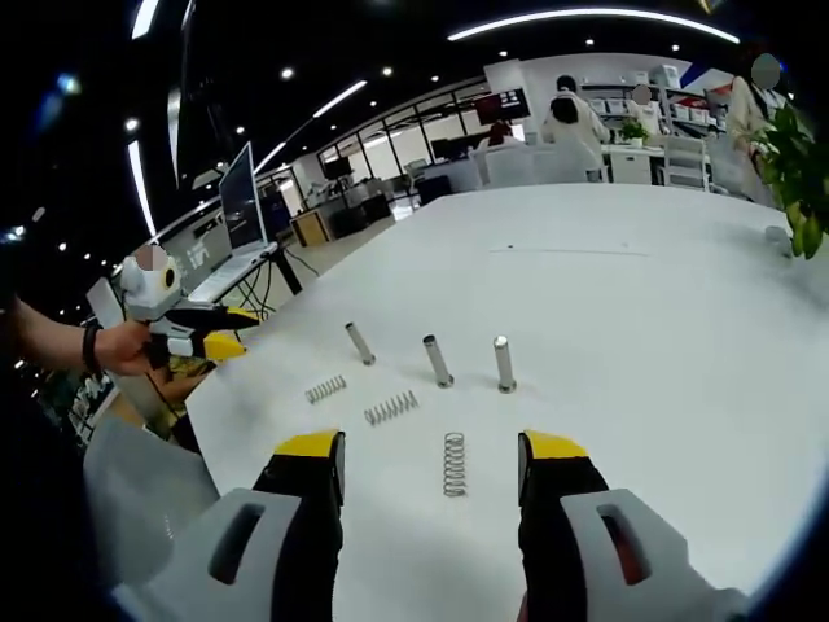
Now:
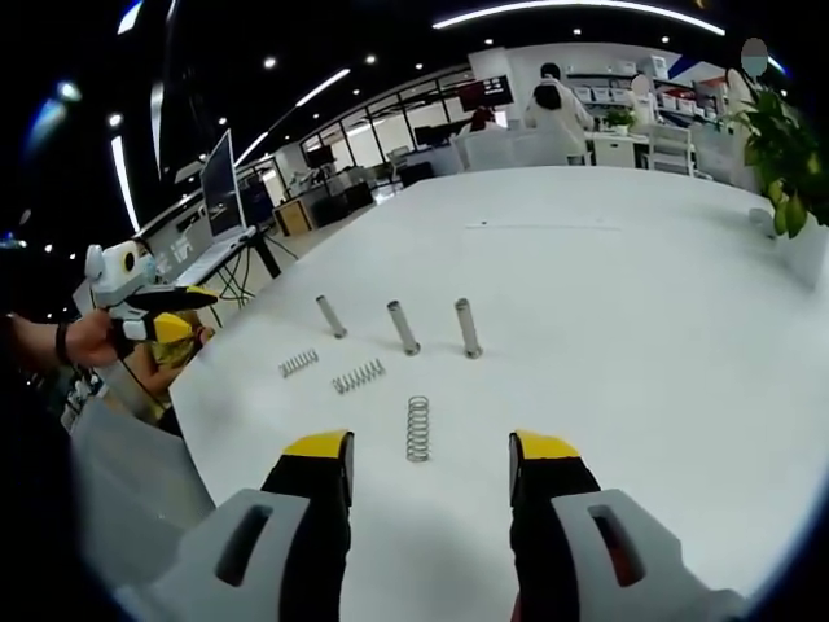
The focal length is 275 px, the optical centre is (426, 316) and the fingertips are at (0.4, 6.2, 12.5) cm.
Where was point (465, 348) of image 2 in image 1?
[500, 382]
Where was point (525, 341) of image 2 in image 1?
[558, 375]
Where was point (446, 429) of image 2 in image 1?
[481, 465]
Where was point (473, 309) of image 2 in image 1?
[510, 346]
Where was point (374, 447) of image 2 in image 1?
[408, 478]
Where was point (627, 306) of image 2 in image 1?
[655, 338]
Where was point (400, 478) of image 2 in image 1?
[436, 512]
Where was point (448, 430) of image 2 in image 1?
[484, 466]
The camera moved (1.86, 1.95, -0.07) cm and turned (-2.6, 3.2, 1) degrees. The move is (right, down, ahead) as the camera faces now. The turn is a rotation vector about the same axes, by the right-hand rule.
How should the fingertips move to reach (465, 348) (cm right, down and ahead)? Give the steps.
Match in image 1: (500, 382)
Lens distortion: too large to triangulate
Estimated depth ≈ 24.4 cm
Right of the camera = (x − centre x) × depth ÷ focal length = (465 − 426) × 24.4 ÷ 275 = 3.5 cm
Down from the camera = (y − centre y) × depth ÷ focal length = (348 − 316) × 24.4 ÷ 275 = 2.8 cm
From the fingertips = (right, down, depth) − fingertips = (3.5, 2.8, 24.4) − (0.4, 6.2, 12.5) = (3.1, -3.4, 11.9) cm
If I closed now, would that point be between the fingertips? no
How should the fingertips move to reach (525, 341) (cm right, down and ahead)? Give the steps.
Match in image 1: (558, 375)
Lens distortion: too large to triangulate
Estimated depth ≈ 24.0 cm
Right of the camera ≈ 9.0 cm
Down from the camera ≈ 2.3 cm
From the fingertips = (right, down, depth) − fingertips = (9.0, 2.3, 24.0) − (0.4, 6.2, 12.5) = (8.6, -3.9, 11.5) cm
If I closed now, would that point be between the fingertips? no
